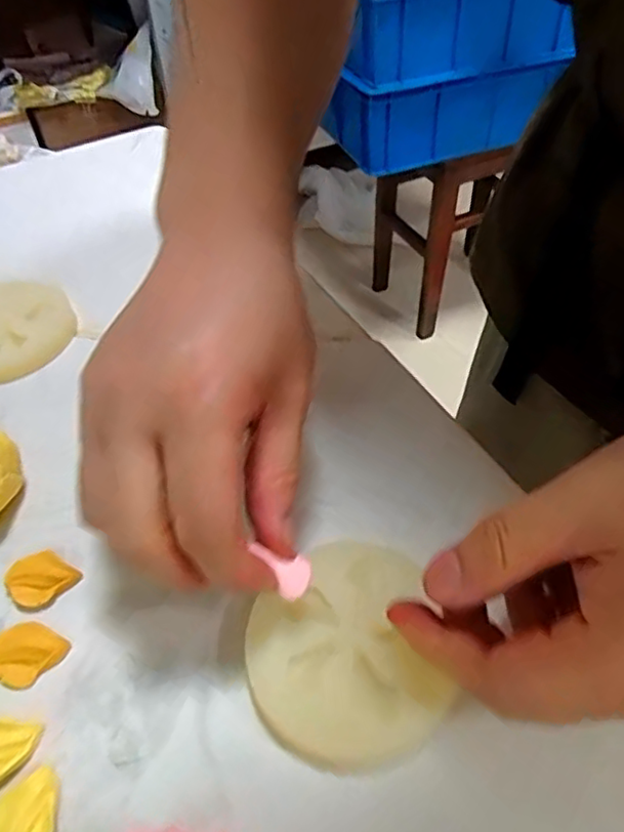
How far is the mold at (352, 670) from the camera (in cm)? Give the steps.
Opposite edges: (350, 540), (350, 772)
Physical size: about 9.1 cm
Size in the image = 772 - 540 = 232 px
Focal length: about 640 px
Depth = focal length * physical size / size in the image = 640 * 9.1 / 232 = 25.1 cm
